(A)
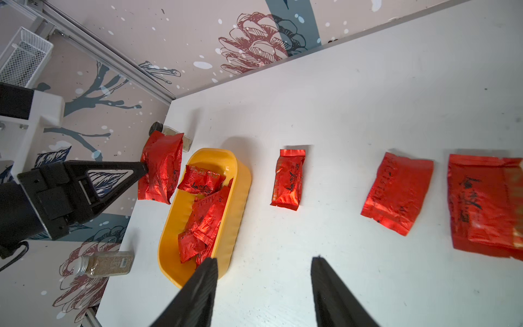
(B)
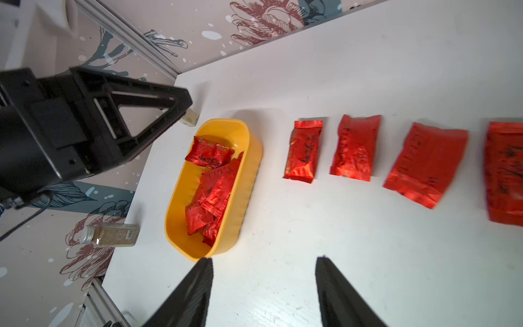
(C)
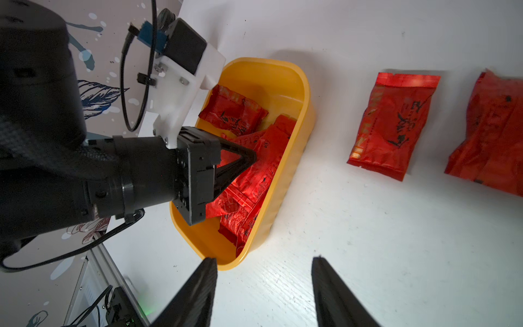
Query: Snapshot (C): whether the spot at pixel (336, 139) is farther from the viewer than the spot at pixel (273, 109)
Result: no
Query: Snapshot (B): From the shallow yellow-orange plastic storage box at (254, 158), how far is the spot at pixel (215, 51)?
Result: Roughly 0.441 m in a straight line.
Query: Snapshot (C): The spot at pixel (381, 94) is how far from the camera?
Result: Somewhere near 0.200 m.
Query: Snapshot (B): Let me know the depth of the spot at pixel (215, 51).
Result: Looks like 0.600 m.
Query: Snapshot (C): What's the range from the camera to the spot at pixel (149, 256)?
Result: The depth is 0.388 m.
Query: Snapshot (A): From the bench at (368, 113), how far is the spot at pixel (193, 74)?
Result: Straight line: 0.561 m.
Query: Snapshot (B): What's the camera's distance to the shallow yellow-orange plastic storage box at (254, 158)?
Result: It's 0.343 m away.
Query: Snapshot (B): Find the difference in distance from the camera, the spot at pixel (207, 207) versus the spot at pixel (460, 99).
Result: 0.104 m more distance.
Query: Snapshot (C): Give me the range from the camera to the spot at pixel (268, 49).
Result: About 0.317 m from the camera.
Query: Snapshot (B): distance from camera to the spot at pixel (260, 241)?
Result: The camera is 0.322 m from the spot at pixel (260, 241).
